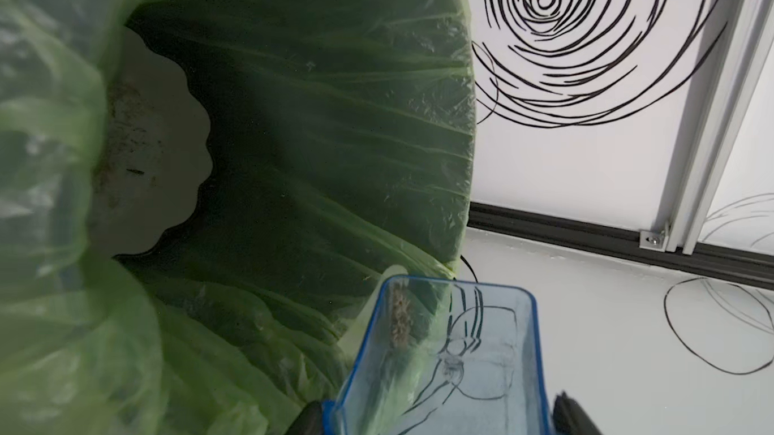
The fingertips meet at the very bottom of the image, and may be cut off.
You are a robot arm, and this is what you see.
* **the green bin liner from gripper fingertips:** 6.9 centimeters.
